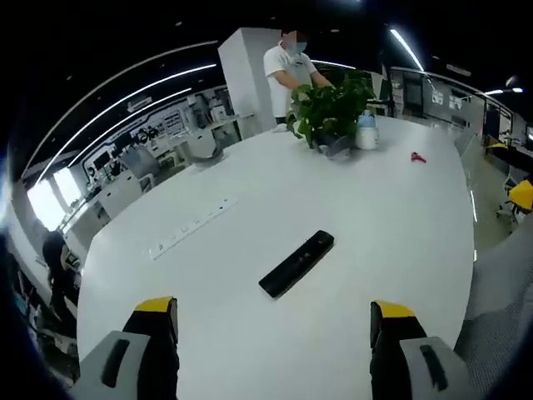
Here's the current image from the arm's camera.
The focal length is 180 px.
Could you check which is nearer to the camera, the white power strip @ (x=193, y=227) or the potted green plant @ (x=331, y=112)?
the white power strip
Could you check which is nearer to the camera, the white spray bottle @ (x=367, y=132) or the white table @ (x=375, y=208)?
the white table
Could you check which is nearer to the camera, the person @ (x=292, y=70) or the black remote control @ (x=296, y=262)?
the black remote control
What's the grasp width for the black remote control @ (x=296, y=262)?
1.6in
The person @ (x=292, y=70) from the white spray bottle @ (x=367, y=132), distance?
39.9in
